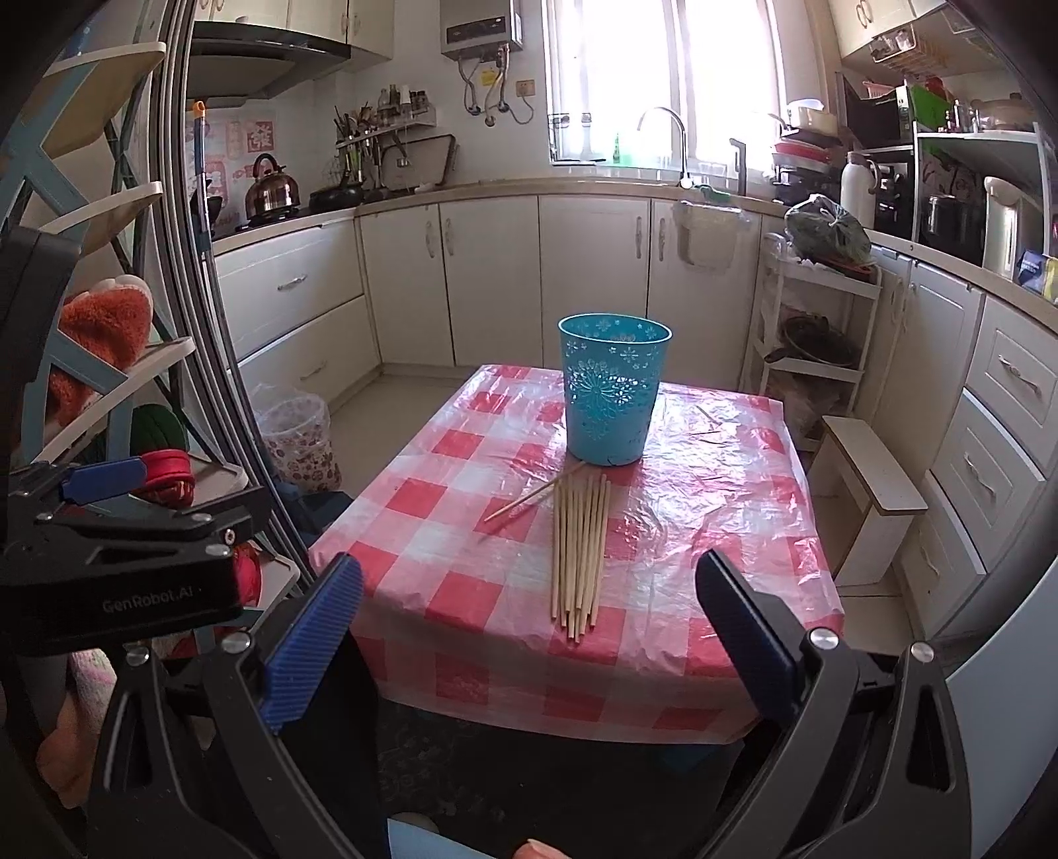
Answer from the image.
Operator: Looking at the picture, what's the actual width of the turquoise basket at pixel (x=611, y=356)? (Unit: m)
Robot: Looks like 0.103 meters.
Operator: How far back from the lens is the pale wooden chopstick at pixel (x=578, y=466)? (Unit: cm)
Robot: Its depth is about 49.3 centimeters.
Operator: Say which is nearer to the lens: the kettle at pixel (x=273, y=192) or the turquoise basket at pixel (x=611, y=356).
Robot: The turquoise basket.
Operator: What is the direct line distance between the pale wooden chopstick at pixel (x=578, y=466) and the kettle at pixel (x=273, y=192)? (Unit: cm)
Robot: It comes to 157.1 centimeters.
